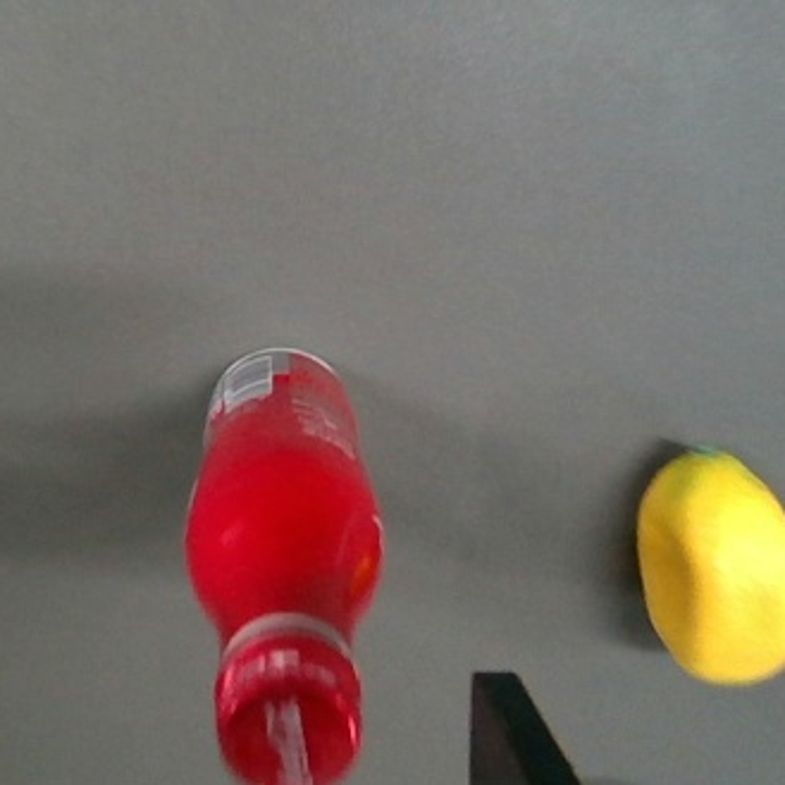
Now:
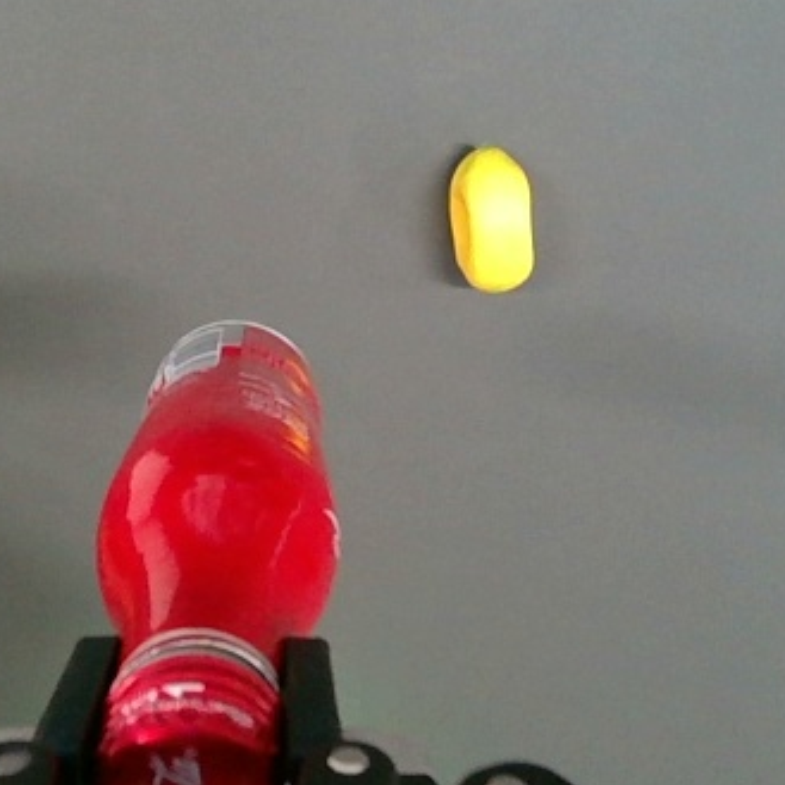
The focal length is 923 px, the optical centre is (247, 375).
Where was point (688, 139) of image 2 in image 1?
out of view
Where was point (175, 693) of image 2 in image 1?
moved
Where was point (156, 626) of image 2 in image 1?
moved
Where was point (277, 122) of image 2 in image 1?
[367, 404]
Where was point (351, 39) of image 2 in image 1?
[488, 280]
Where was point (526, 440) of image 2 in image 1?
out of view
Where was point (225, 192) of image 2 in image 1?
hidden
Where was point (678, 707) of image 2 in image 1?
out of view
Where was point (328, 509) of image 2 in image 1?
moved
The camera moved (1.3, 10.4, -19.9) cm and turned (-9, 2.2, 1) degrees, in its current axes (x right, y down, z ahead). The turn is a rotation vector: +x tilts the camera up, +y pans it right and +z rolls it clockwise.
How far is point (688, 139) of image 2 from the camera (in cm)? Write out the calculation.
Same point in image 1: out of view, so can't triangulate
Depth ≈ 54.9 cm
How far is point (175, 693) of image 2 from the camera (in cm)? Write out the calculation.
Same point in image 1: it moved, so can't triangulate
Depth ≈ 12.1 cm
